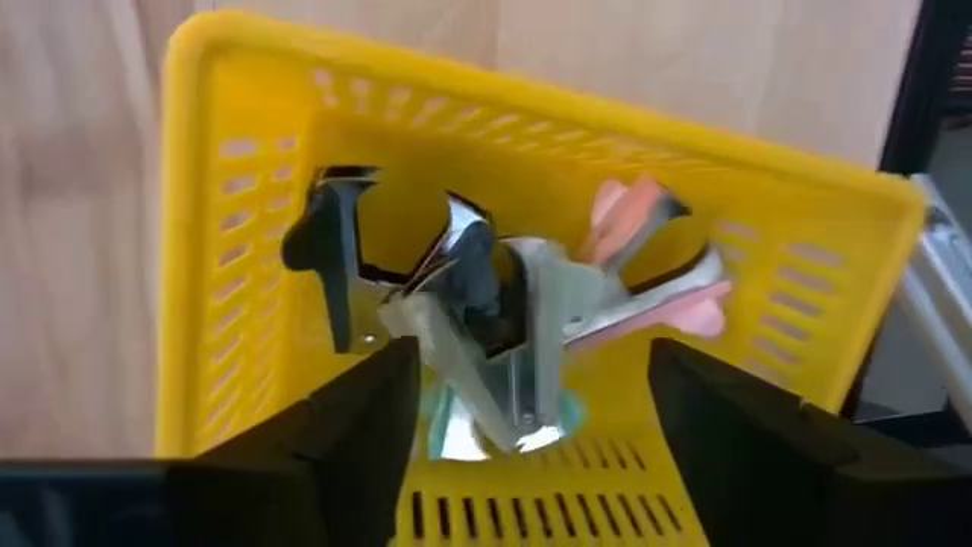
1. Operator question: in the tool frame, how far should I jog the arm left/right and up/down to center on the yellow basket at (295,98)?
54 millimeters left, 56 millimeters up.
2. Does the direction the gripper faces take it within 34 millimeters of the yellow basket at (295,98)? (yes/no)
No.
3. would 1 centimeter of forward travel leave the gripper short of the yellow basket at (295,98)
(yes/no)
Yes.
